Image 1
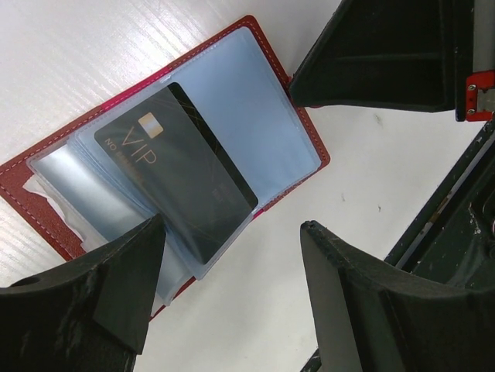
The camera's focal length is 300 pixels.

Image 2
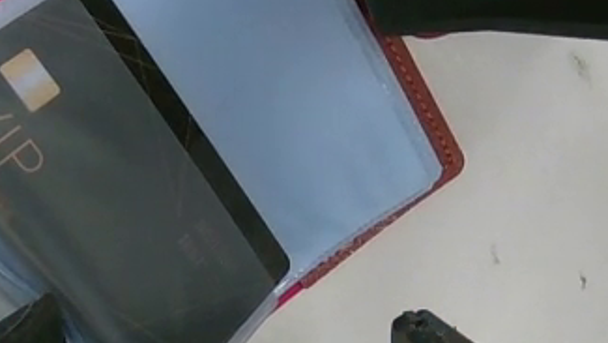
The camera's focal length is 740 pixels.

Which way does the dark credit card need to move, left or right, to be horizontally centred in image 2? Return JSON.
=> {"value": "right"}
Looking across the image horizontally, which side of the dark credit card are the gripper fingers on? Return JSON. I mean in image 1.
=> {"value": "right"}
